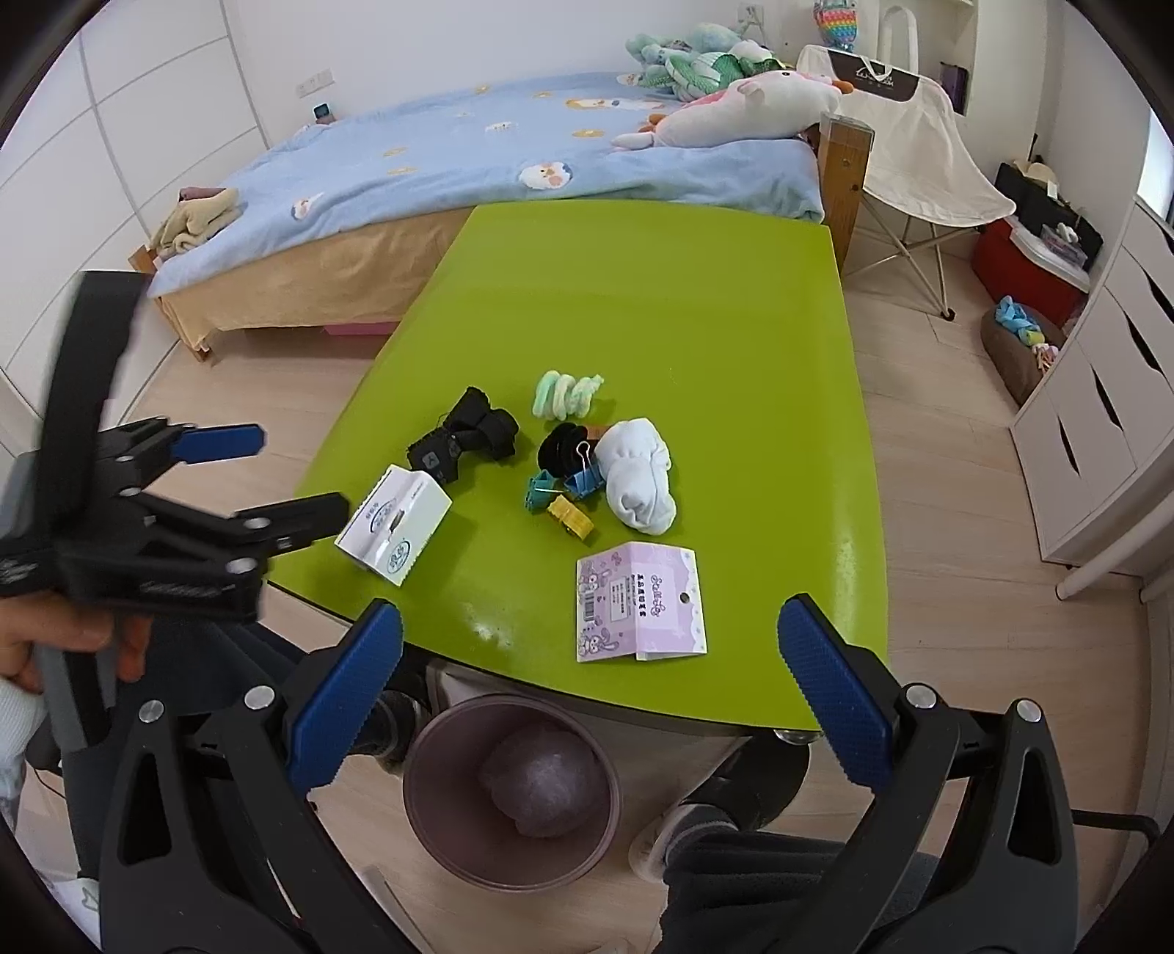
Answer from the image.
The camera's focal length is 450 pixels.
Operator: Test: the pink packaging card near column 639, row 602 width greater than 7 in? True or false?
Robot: false
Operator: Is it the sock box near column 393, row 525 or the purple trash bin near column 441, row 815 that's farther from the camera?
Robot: purple trash bin
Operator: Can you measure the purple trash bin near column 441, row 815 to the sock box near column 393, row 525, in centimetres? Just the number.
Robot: 36
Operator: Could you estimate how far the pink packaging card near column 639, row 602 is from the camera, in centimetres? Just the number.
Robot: 23
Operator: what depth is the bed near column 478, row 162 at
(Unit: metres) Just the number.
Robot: 0.63
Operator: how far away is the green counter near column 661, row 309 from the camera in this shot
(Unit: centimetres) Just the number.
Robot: 40
